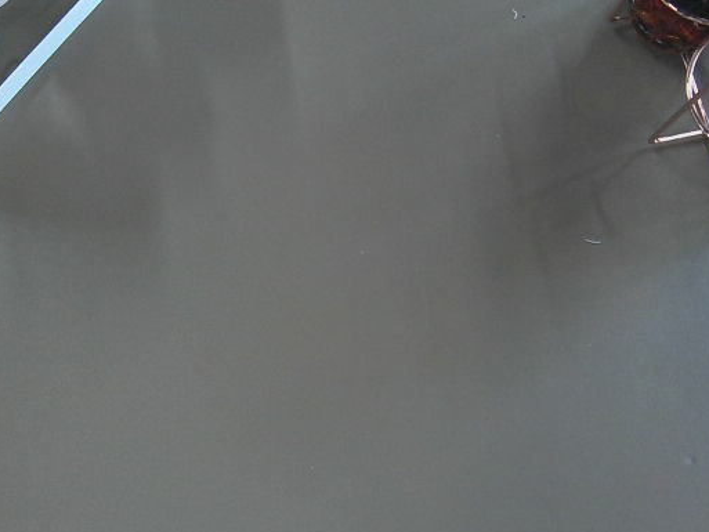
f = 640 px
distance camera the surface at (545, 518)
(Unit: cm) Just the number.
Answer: 36.4
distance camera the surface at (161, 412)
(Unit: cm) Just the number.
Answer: 38.0
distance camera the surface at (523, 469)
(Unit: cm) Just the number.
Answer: 37.0
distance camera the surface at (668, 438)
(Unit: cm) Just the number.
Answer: 37.2
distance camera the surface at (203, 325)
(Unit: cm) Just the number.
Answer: 39.0
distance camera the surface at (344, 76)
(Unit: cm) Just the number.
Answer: 42.0
